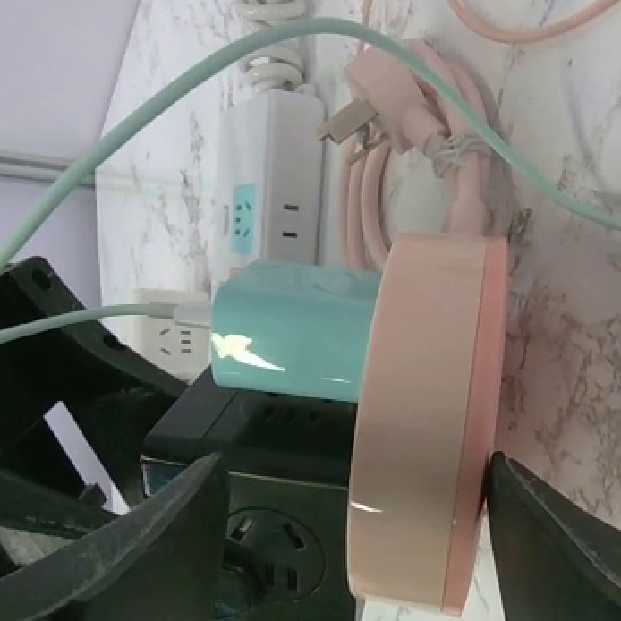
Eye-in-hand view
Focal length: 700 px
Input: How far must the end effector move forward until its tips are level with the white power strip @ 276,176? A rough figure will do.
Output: approx. 21cm
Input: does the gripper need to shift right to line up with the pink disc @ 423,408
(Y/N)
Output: Y
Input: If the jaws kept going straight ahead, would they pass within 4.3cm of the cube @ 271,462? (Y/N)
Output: Y
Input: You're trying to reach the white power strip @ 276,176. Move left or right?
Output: left
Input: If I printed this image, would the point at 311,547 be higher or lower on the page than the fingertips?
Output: lower
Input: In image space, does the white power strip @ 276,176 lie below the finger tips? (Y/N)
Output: N
